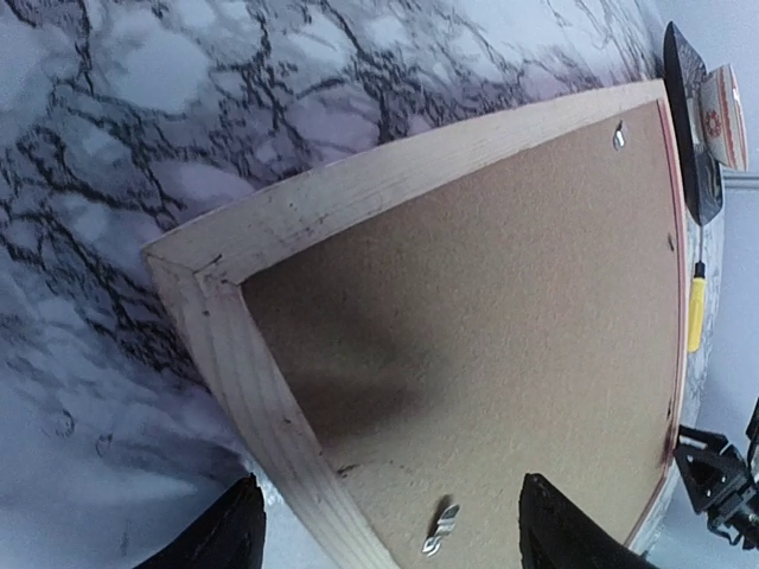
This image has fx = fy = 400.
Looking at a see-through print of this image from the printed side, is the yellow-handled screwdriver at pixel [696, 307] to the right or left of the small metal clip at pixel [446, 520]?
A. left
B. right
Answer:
B
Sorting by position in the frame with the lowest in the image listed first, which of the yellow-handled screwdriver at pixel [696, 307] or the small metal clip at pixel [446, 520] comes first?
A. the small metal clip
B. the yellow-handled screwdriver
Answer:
A
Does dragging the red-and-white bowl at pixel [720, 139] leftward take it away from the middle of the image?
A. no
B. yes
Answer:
A
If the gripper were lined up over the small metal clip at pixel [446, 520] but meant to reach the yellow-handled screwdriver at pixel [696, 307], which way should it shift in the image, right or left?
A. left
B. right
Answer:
B
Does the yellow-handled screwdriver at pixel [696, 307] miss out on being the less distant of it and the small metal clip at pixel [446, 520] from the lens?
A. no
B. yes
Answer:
B
